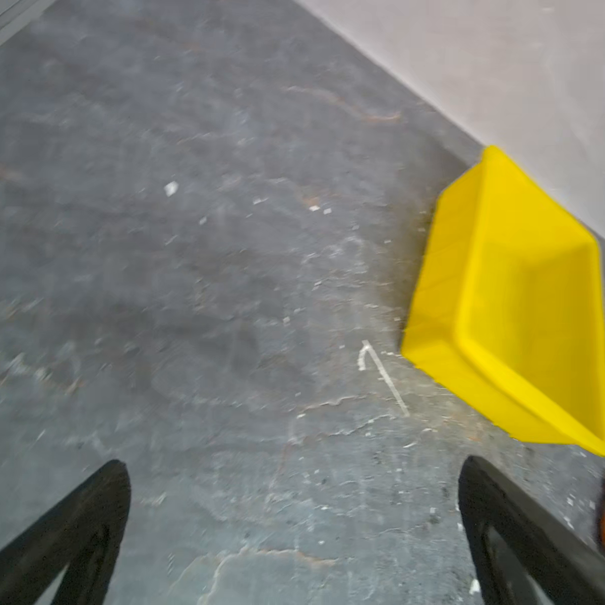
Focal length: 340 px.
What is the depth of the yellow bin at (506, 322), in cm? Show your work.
Physical size ≈ 24.0 cm
Opposite edges: (501, 427), (555, 203)
Size in pixels = √((555 − 501)² + (427 − 203)²) = 230 px
Depth = focal length × physical size ÷ size in pixels = 340 × 24.0 ÷ 230 = 35.5 cm
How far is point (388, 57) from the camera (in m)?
0.466
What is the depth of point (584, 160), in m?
0.523
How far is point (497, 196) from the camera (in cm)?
38.0
